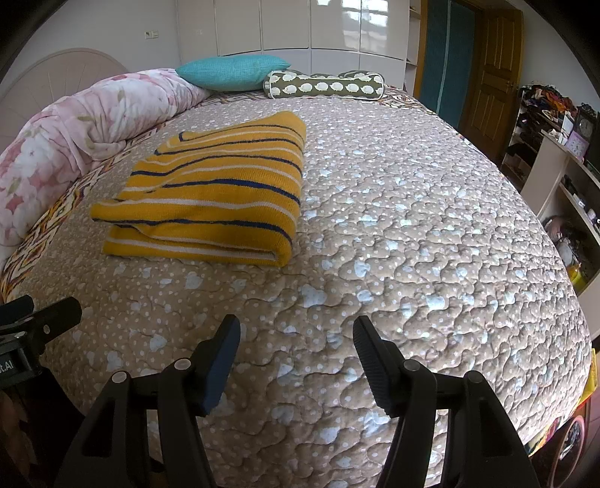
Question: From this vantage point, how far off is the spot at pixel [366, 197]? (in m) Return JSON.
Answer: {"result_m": 0.243}

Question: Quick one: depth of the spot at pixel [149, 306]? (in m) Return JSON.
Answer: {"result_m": 0.158}

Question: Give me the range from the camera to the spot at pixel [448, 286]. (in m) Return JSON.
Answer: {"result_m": 0.167}

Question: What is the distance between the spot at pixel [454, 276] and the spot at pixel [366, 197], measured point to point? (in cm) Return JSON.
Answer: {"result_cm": 12.8}

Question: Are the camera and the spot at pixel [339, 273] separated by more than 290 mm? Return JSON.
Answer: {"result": false}

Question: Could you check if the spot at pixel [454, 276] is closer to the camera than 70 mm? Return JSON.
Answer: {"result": false}

